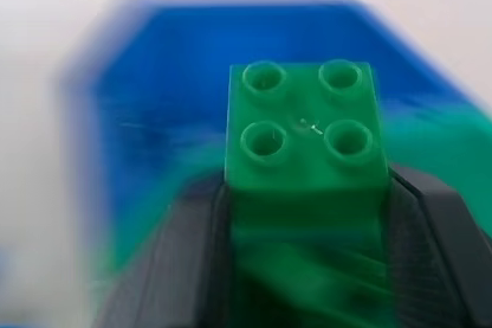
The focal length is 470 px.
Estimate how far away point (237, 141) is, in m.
0.090
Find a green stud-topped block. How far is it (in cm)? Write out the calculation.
Pixel: (305, 160)
Opposite edges: (304, 64), (309, 231)
Span in the image = √((309 - 304)² + (231 - 64)²) = 167 px
Physical span ≈ 3.4 cm
Distance = focal length · physical span / span in the image = 470 · 3.4 / 167 = 9.6 cm
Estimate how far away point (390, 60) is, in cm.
26.5
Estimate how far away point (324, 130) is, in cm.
9.1
